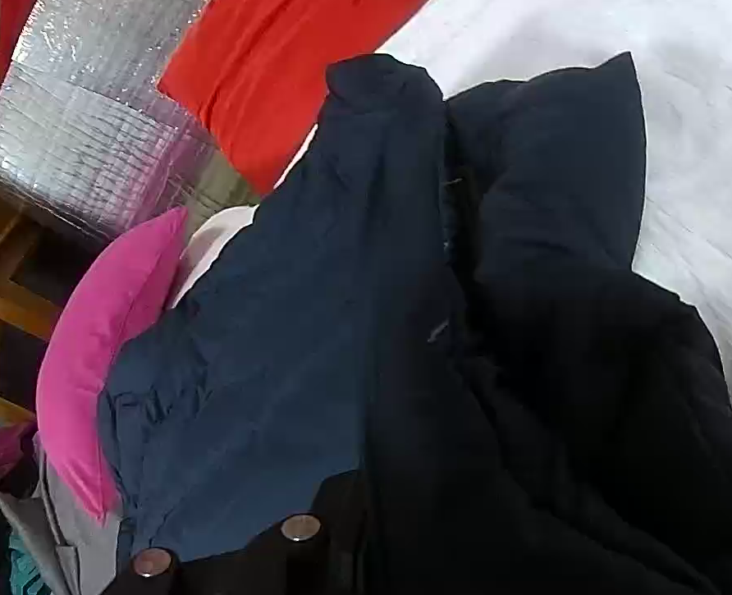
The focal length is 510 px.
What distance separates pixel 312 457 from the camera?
18.3 cm

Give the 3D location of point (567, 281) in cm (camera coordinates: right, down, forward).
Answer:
(5.0, -0.4, 11.9)

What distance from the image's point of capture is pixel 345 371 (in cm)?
19.2

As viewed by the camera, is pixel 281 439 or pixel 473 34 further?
pixel 473 34

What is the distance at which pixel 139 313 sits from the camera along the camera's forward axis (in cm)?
57.4

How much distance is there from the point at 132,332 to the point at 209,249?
0.149m

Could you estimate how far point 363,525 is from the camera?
0.088 metres

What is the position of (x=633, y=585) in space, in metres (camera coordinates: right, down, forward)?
(0.039, 0.045, 0.061)

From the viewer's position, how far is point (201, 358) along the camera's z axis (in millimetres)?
289

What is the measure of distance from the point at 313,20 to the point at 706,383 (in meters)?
0.710

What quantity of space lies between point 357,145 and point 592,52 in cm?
13.4

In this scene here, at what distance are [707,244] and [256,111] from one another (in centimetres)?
68.7

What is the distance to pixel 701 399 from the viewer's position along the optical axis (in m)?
0.089

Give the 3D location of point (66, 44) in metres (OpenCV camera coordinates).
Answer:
(-0.595, -0.463, 0.748)

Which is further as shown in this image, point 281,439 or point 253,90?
point 253,90

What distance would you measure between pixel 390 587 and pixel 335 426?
10.6cm

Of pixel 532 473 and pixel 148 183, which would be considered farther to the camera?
pixel 148 183

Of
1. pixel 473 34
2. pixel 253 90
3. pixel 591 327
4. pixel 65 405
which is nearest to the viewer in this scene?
pixel 591 327

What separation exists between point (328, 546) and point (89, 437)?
22.97 inches

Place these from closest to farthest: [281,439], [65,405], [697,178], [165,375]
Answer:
[697,178] → [281,439] → [165,375] → [65,405]

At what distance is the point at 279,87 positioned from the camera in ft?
2.241

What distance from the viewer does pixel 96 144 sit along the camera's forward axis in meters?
0.894

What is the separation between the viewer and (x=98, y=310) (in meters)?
0.556
